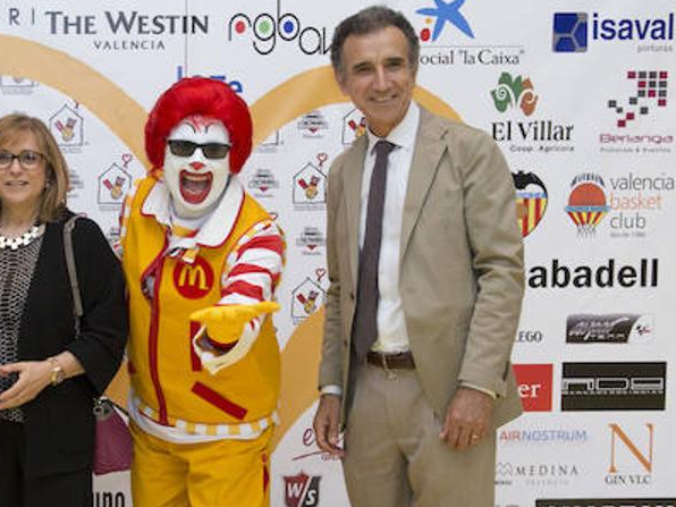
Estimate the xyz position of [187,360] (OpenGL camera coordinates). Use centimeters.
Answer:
(-36, -25, -327)

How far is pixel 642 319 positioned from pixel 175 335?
1.77m

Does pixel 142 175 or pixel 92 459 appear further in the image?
pixel 142 175

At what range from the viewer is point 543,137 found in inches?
172

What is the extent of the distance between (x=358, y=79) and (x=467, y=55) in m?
1.09

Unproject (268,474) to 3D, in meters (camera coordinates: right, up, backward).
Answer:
(-0.17, -0.55, -3.38)

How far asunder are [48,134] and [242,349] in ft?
2.39

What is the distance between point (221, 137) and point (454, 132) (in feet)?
1.82

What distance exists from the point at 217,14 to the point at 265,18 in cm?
15

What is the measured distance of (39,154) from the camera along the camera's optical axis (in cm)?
329

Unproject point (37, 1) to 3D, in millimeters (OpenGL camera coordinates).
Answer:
(-909, 763, -4164)

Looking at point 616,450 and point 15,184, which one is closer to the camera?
point 15,184

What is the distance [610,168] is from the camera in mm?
4407

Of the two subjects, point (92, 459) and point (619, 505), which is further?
point (619, 505)

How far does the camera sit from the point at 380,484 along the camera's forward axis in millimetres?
3399

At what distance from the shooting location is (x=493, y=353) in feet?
10.5

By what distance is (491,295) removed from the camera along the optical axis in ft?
10.6

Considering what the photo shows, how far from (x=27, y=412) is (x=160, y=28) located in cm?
144

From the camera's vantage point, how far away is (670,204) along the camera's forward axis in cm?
443

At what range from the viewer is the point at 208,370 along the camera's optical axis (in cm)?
318

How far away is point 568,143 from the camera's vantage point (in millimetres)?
4392
